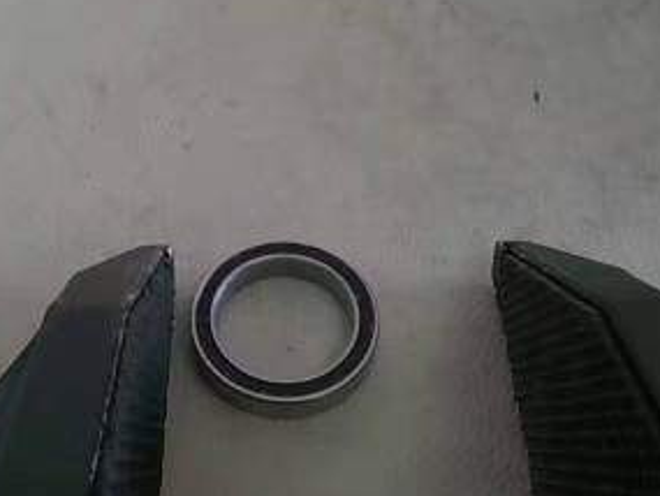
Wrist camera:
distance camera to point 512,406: 10cm.
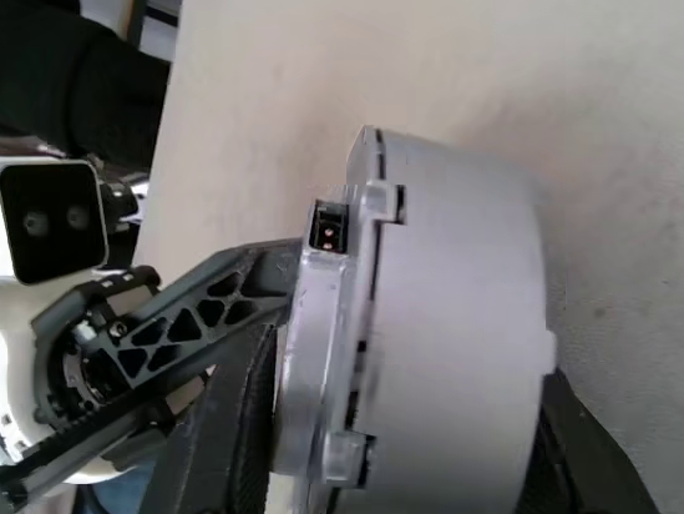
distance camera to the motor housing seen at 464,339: 6cm.
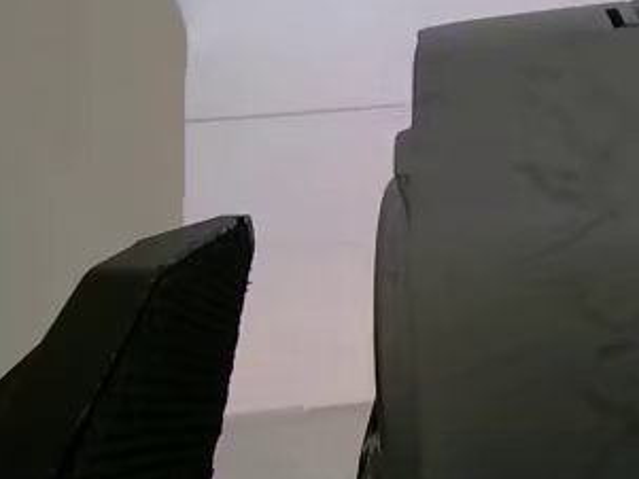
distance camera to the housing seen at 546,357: 8cm.
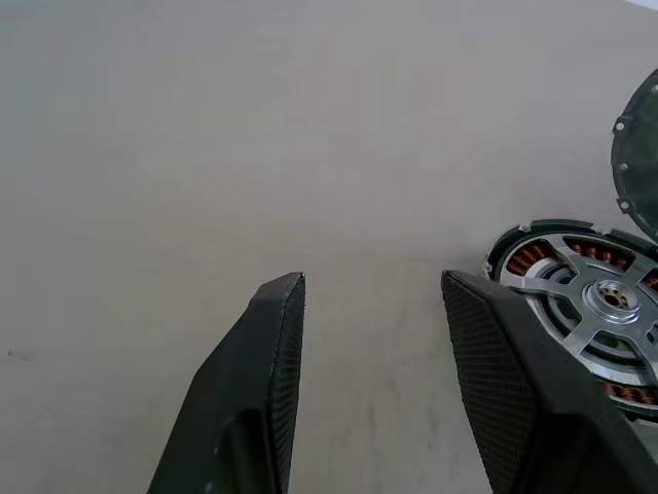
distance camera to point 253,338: 7cm.
